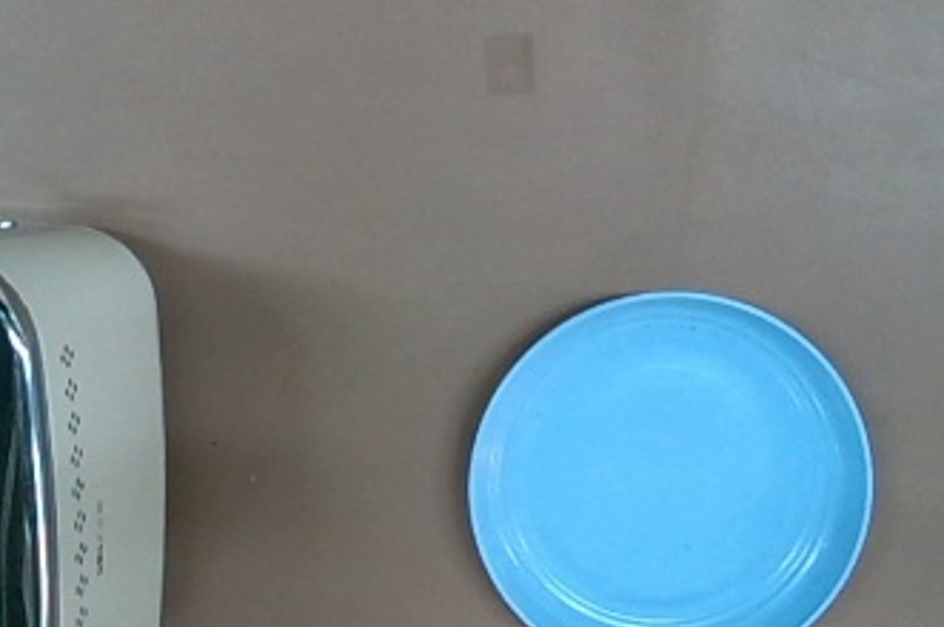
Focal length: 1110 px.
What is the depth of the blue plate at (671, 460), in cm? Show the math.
Actual size ≈ 19.7 cm
Edges: (472, 487), (871, 487)
Apparent size = 871 − 472 = 399 px
Distance = focal length × actual size / apparent size = 1110 × 19.7 / 399 = 54.8 cm
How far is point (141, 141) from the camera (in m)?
0.566
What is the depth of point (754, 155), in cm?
55.1
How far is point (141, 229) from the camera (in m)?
0.570
